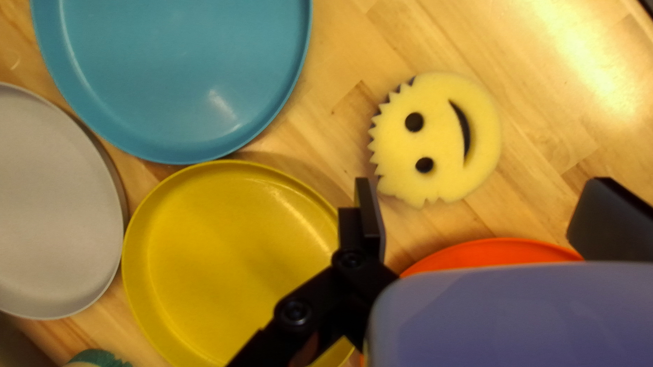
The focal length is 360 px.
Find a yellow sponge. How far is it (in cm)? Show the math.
Position in the image: (434, 145)
Opposite edges: (371, 150), (499, 125)
Span in pixels = sqrt((499 - 371)^2 + (150 - 125)^2) = 130 px
True span: about 9.6 cm
Distance from the camera = focal length * true span / span in pixels = 360 * 9.6 / 130 = 26.6 cm
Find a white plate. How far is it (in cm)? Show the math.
Position in the image: (62, 199)
Opposite edges: (63, 112), (63, 317)
Span in pixels = 317 - 112 = 205 px
True span: about 22.4 cm
Distance from the camera = focal length * true span / span in pixels = 360 * 22.4 / 205 = 39.3 cm
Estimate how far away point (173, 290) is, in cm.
39.0
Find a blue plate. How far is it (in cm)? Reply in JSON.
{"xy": [173, 69], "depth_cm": 33.1}
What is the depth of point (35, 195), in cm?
38.9
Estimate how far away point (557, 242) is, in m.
0.319
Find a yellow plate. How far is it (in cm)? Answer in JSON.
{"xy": [232, 236], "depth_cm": 36.4}
